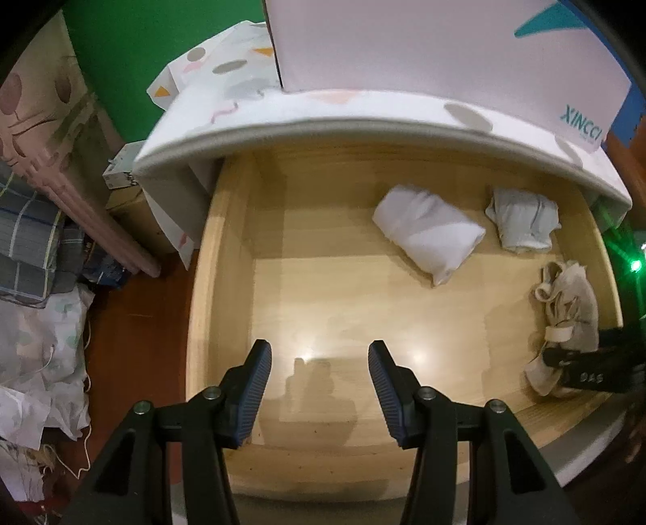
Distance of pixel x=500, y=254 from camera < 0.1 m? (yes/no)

no

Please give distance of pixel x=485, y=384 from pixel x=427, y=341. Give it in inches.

approximately 2.9 in

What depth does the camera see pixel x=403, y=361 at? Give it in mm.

approximately 189 mm

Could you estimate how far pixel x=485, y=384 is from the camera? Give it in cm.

approximately 17.2 cm

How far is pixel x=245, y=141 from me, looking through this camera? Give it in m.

approximately 0.106 m

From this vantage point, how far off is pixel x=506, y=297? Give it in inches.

approximately 7.8 in

